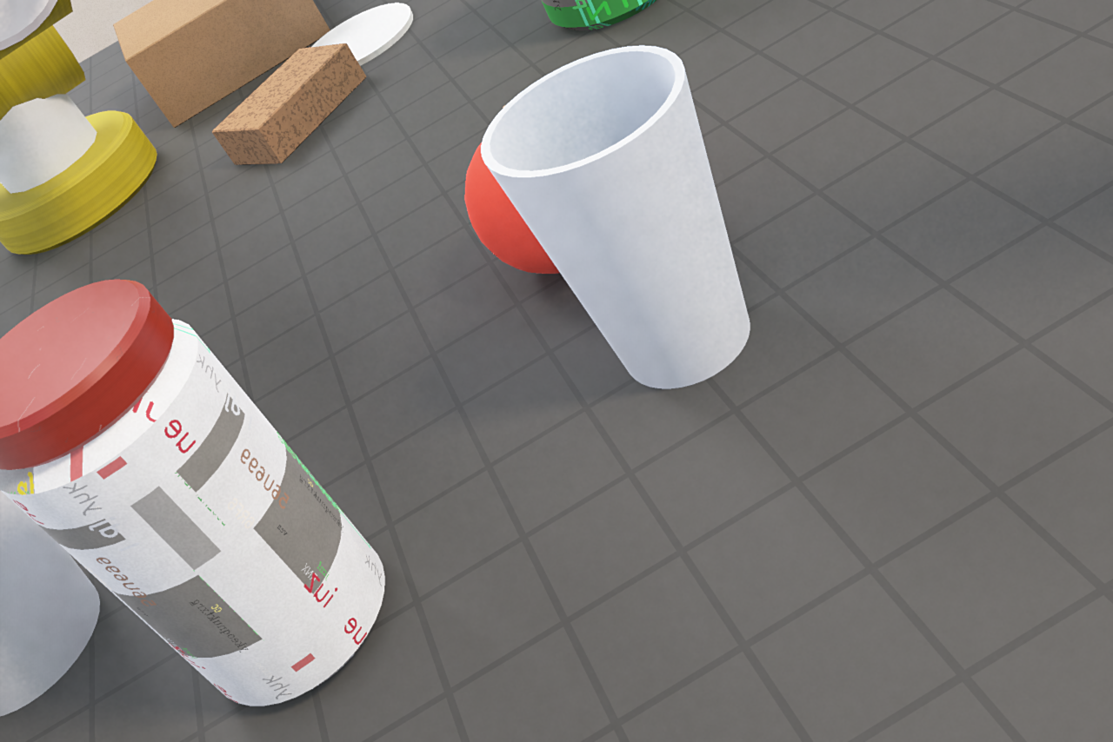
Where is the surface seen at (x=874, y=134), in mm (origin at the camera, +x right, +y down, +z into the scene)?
(129, -96, 457)

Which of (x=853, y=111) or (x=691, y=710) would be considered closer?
(x=691, y=710)

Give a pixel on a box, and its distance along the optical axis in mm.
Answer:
(289, 105), 685 mm

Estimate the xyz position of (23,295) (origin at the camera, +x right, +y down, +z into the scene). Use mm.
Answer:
(-331, -47, 701)

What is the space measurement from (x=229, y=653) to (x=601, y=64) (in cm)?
22.1

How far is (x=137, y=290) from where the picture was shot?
31.0cm

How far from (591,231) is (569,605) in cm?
11.4

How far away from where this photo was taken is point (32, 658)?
0.408 meters

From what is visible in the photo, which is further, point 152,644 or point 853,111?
point 853,111

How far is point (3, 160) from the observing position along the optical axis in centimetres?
71.8

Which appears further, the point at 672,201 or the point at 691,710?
the point at 672,201

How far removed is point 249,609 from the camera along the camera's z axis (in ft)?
1.086

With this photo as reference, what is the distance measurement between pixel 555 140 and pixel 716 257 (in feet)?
0.226

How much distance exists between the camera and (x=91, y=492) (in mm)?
294

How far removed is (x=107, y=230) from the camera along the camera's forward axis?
0.722 metres

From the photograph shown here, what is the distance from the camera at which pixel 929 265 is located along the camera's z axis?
0.389 meters

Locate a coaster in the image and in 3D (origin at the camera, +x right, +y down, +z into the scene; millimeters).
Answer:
[370, 30], at (-128, -235, 779)

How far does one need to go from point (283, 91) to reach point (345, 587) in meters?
0.430

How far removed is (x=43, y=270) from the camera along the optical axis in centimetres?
71.8
